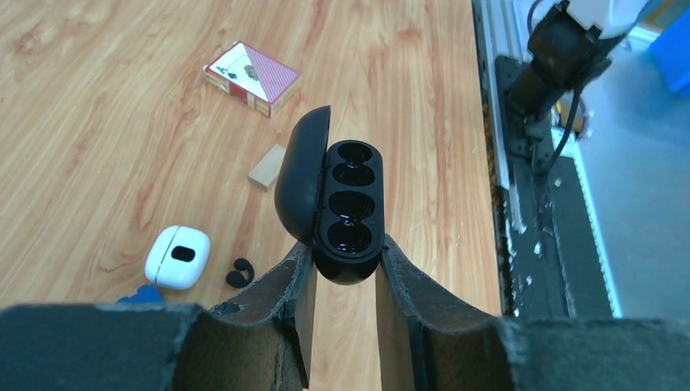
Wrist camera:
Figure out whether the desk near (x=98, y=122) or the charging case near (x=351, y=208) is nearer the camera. the charging case
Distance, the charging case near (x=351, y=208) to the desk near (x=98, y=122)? about 35.9 cm
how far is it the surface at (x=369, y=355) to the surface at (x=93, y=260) about 25.2 cm
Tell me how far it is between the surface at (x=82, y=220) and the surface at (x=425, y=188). about 34.3 cm
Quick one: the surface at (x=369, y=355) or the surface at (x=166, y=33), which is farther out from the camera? the surface at (x=166, y=33)
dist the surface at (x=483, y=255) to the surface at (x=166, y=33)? about 46.7 cm
